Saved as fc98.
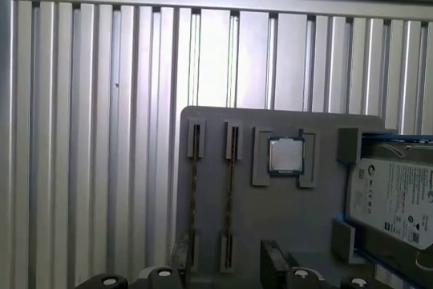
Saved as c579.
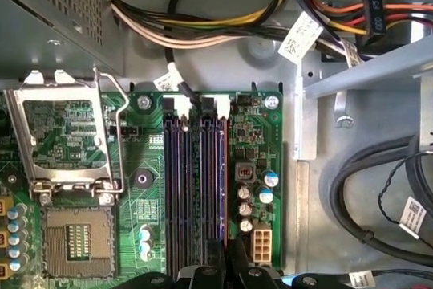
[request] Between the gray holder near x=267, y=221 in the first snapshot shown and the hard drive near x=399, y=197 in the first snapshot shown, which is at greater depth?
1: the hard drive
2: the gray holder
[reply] 2
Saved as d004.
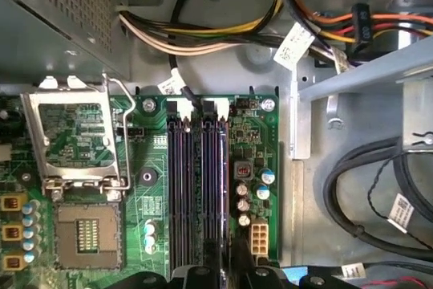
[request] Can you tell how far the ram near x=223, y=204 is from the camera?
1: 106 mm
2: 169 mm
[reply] 2
